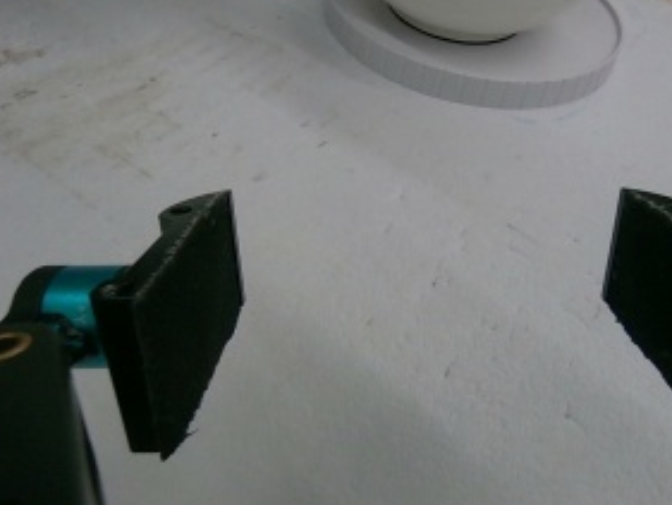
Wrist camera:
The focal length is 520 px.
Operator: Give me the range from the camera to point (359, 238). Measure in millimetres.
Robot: ~187 mm.
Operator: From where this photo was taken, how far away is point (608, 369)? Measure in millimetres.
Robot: ~159 mm.
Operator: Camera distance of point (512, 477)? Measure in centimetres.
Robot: ~13.7 cm.
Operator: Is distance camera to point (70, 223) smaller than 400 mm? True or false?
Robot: True.
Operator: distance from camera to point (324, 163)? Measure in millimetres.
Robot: ~211 mm.
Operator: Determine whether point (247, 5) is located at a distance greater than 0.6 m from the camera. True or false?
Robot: False.
